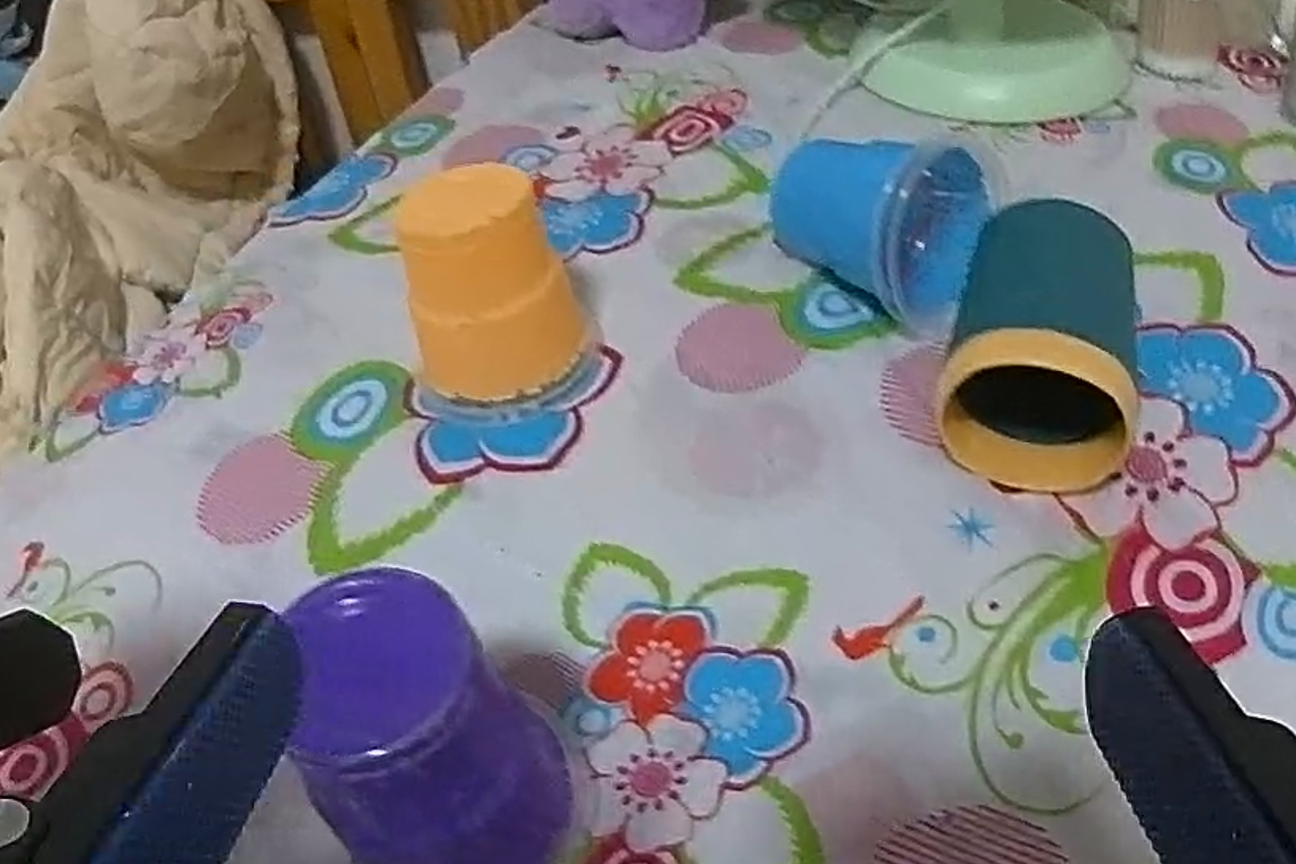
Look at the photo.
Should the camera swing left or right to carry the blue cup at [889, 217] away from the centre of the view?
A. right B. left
B
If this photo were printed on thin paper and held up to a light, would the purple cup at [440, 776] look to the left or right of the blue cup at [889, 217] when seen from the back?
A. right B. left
A
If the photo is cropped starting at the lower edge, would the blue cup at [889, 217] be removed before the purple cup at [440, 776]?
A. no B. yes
A
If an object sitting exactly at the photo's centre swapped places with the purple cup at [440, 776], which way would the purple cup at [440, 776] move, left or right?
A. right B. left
A
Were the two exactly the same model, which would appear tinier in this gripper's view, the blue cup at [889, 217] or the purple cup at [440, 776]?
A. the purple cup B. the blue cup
B
